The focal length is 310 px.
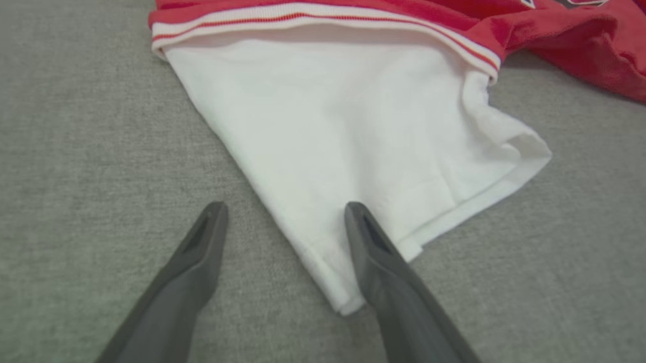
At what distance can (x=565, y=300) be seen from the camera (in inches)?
4.19

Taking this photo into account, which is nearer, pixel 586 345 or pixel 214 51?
pixel 586 345

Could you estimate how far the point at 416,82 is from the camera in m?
0.141

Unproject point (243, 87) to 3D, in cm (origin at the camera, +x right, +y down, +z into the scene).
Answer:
(-3.3, -3.9, 13.0)

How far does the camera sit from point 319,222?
0.344ft

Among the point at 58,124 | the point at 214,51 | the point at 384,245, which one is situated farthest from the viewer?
the point at 214,51

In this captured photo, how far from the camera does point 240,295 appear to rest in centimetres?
8.6

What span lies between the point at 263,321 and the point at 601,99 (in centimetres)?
21.1

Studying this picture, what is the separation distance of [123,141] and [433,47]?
13.8 centimetres

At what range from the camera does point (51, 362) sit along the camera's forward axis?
0.069 meters

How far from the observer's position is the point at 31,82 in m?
0.116

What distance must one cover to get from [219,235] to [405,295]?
51 millimetres

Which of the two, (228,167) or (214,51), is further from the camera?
(214,51)

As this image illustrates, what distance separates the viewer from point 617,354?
0.100 metres

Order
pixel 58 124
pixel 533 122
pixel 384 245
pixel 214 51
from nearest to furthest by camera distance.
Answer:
1. pixel 384 245
2. pixel 58 124
3. pixel 214 51
4. pixel 533 122

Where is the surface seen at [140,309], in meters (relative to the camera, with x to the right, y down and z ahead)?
(-0.037, 0.026, 0.060)

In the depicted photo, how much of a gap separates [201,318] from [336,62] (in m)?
0.115

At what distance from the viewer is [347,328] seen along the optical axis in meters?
0.087

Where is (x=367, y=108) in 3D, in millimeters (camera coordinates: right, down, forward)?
(18, -29, 128)

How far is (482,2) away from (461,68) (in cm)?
5.1

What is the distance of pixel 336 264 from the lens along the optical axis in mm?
96

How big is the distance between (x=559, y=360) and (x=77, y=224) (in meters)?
0.152

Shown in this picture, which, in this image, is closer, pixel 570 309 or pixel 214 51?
pixel 570 309
